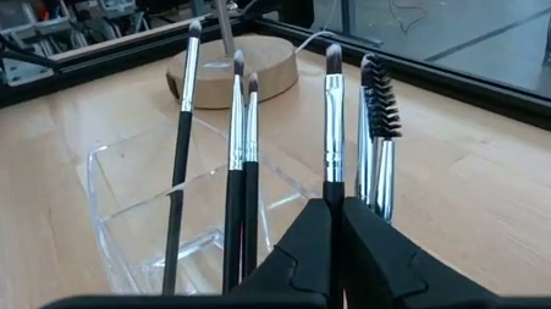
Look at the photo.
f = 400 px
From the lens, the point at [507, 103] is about 0.314 m away.
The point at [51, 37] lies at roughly 1.829 m from the camera.
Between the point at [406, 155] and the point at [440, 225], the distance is 0.075 m.
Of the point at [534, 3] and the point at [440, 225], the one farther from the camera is the point at [534, 3].
